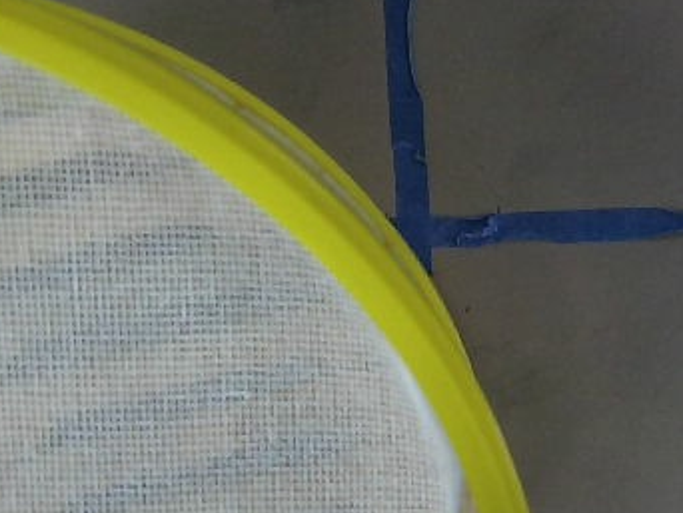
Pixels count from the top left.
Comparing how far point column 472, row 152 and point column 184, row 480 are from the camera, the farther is point column 472, row 152.
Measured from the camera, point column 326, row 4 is 28 cm away.
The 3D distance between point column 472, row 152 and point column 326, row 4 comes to 6 cm.
